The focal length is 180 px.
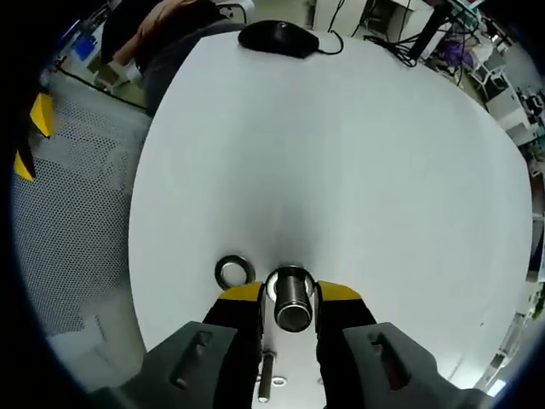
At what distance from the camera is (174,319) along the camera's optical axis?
141 mm

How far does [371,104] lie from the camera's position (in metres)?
0.17

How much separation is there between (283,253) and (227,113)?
15.1cm

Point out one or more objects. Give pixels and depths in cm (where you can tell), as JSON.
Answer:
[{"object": "dark ring washer", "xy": [232, 273]}, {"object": "threaded stud", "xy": [291, 298], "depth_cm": 8.3}]

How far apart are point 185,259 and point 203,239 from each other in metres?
0.03

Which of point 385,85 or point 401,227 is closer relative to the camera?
point 401,227

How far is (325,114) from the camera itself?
0.543 feet

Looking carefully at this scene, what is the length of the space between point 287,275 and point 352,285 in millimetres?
70

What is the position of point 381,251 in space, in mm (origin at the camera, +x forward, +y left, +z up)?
(150, -93, -45)

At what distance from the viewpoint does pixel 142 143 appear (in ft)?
0.58

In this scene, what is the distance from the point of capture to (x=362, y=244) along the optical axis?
151 mm

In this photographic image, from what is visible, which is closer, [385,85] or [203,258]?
[203,258]

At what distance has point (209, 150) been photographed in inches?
6.34

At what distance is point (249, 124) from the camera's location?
0.16 meters

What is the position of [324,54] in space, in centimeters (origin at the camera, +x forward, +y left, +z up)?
(17.8, -5.6, 20.5)

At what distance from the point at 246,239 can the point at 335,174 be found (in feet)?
0.33

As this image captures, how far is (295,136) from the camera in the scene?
16.2cm
